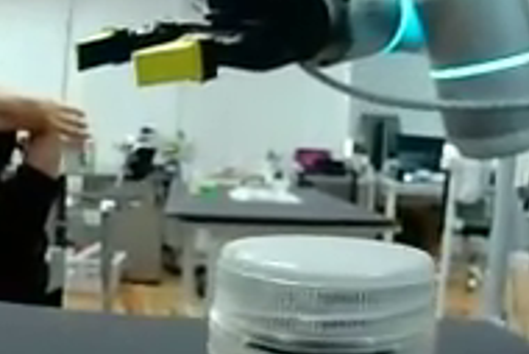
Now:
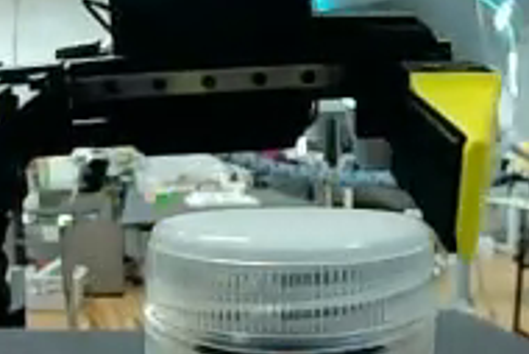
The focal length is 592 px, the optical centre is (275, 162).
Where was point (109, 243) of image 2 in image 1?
[150, 231]
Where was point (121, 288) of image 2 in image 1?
[158, 276]
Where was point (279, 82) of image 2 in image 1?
moved
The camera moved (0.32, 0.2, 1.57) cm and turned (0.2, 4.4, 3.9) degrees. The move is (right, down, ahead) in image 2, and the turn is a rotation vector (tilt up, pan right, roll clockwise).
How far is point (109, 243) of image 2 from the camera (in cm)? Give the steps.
Same point in image 1: (150, 231)
Lens distortion: small
Corrected for the turn = (150, 231) rotated by (-0.2, -4.4, -3.9) degrees = (107, 245)
Parallax in x = 107 - 109 = -2 px, too small to triangulate
Depth by eye ≈ 297.4 cm
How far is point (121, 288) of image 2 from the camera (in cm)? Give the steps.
Same point in image 1: (158, 276)
Lens distortion: too large to triangulate
Depth by eye ≈ 304.3 cm
